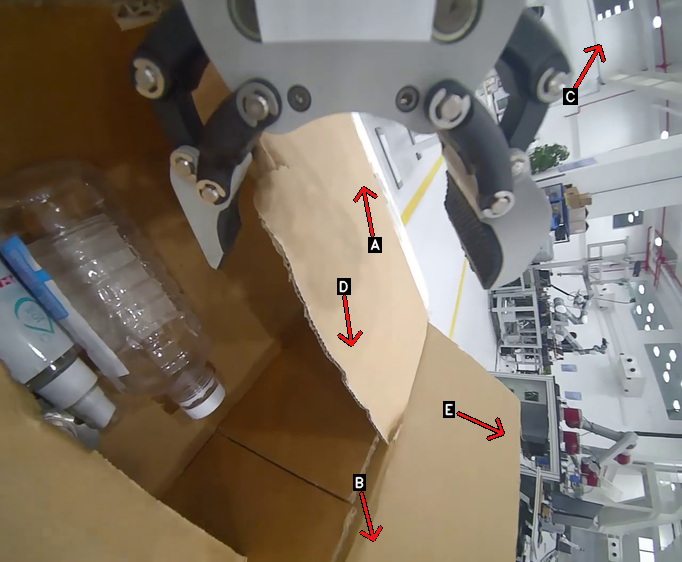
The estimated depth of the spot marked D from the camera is 13.1 centimetres.
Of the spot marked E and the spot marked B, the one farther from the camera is the spot marked E.
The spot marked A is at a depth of 16.4 centimetres.
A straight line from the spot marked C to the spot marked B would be 874.1 centimetres long.
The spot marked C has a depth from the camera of 471.2 centimetres.
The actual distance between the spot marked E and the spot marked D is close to 17.0 centimetres.
